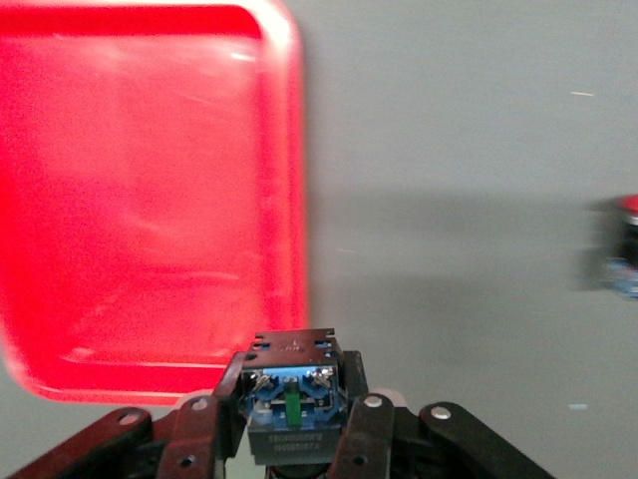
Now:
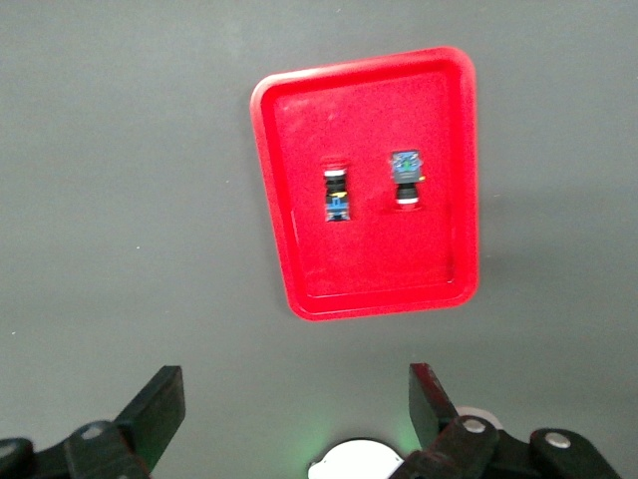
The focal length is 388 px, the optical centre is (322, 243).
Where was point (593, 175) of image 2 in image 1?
[486, 238]
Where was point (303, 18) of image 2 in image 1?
out of view
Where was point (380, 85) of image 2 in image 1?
[142, 41]
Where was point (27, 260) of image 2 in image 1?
out of view
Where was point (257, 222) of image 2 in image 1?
out of view
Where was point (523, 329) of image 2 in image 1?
hidden
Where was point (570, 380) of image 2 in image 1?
out of view
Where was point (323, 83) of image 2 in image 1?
[38, 20]
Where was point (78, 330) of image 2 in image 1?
out of view
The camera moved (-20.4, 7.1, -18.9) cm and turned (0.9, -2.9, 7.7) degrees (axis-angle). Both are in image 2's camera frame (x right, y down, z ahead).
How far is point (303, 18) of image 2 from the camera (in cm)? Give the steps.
Same point in image 1: out of view, so can't triangulate
Depth ~ 45.3 cm
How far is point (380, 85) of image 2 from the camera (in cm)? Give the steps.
Same point in image 1: (142, 41)
Lens distortion: small
Corrected for the turn = (142, 41) rotated by (-0.9, 2.9, -7.7) degrees = (143, 77)
Disparity in x = 143 - 380 = -237 px
Pixels from centre = 143 - 322 = -179 px
Depth = (focal length * move right - pixels from centre * move ahead) / disparity = (388 * (-20.4) - (-179) * (-18.9)) / (-237) = (-7915.2 - 3383.1) / (-237) = -11298.3 / (-237) = 47.7 cm
